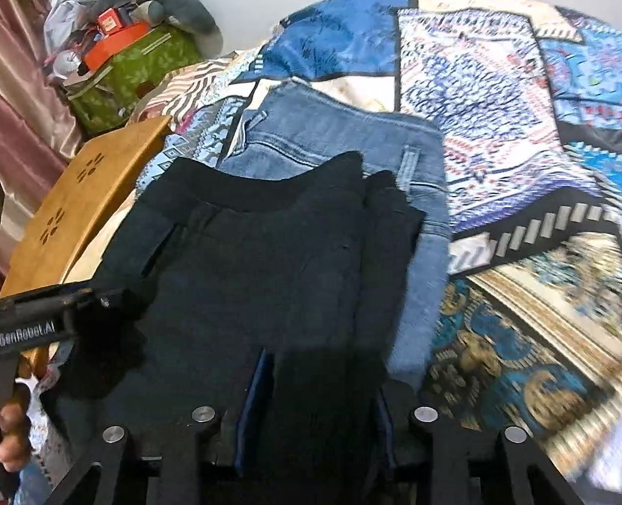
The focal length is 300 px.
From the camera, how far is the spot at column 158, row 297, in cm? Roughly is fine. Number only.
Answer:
18
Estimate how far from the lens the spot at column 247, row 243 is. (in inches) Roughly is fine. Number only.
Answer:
7
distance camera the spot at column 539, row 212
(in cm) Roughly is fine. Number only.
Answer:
13
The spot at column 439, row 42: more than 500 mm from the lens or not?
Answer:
nope
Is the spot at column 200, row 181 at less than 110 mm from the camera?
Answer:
nope
